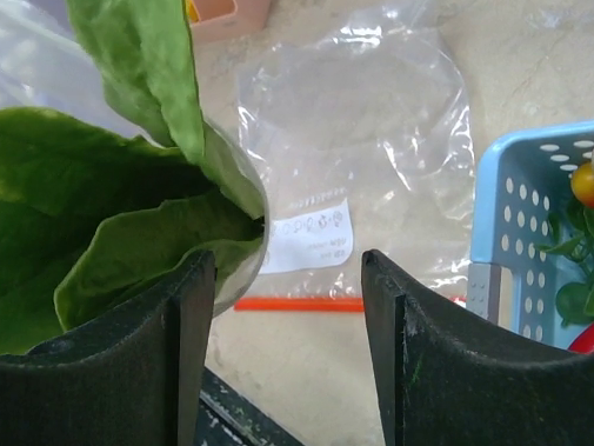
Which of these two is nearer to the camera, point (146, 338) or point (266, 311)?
point (146, 338)

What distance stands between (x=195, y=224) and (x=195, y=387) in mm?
49

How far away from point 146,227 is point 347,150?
1.004ft

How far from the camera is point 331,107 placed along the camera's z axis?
17.26 inches

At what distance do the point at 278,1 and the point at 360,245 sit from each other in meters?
0.33

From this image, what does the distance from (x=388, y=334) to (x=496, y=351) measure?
0.04 metres

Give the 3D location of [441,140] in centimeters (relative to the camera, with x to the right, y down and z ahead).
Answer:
(10.8, -6.2, 34.5)

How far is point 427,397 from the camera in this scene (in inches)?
3.10

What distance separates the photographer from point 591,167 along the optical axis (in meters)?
0.22

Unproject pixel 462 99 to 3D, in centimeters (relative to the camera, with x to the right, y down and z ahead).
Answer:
(12.2, -9.1, 33.9)

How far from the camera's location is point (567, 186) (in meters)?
0.26

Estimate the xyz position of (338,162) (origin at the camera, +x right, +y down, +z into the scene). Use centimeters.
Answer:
(3.7, -5.5, 41.9)

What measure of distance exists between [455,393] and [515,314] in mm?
201

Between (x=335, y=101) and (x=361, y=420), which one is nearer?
(x=361, y=420)

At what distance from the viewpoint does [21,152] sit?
11.4cm

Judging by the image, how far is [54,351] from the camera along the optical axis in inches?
2.76

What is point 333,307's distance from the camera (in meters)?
0.39

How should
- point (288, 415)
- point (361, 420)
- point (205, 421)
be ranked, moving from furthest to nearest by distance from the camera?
point (205, 421)
point (288, 415)
point (361, 420)

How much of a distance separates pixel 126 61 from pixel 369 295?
0.09m

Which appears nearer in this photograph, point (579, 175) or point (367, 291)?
point (367, 291)

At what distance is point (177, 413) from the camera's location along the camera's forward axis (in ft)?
0.33

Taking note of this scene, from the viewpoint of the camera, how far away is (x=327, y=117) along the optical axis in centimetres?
43.9

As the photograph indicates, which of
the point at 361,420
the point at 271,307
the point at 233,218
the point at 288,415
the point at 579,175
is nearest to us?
the point at 233,218
